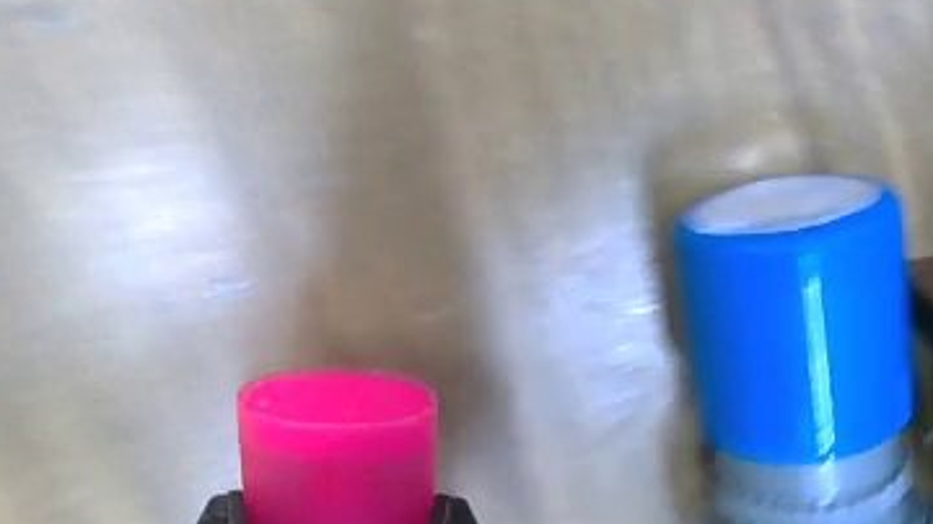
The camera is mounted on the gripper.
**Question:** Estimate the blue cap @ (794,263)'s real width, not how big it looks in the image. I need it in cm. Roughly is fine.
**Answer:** Somewhere near 3 centimeters.

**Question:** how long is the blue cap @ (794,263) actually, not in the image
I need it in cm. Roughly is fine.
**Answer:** Estimated 4 centimeters.

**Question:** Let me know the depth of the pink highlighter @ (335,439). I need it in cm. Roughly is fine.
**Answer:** Approximately 12 centimeters.

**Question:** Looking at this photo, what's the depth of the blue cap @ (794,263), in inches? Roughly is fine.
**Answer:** Somewhere near 5 inches.

